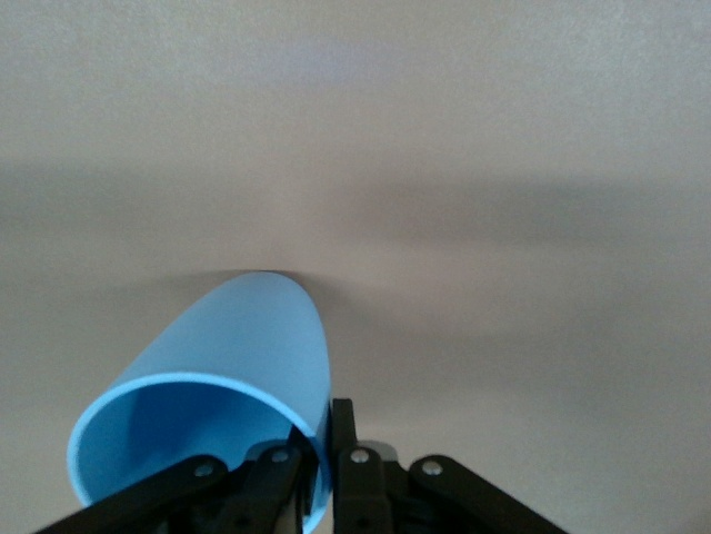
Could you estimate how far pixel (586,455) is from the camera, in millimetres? 264mm
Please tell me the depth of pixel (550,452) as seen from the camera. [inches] 10.3in
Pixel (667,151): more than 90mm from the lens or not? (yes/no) yes
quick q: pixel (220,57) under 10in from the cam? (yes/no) yes
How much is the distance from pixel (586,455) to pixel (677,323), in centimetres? 9.7cm
